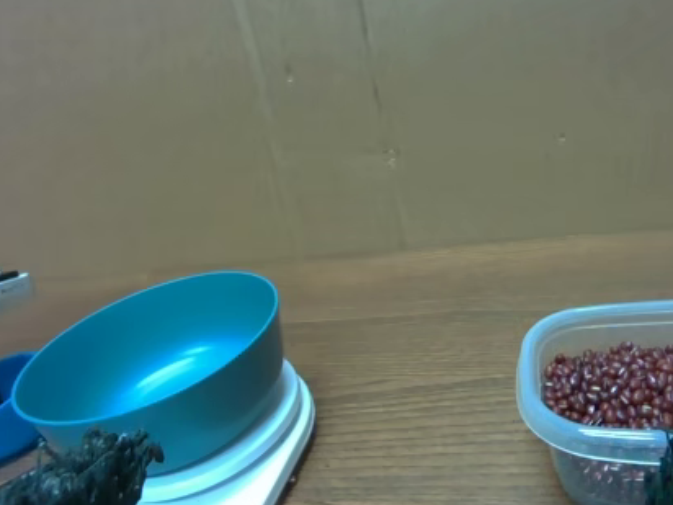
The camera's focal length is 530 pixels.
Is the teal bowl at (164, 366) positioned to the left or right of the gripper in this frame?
left
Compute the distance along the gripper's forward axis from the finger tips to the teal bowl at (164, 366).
26.8 cm
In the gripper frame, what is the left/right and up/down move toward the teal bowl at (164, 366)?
left by 18.9 cm; down by 17.0 cm
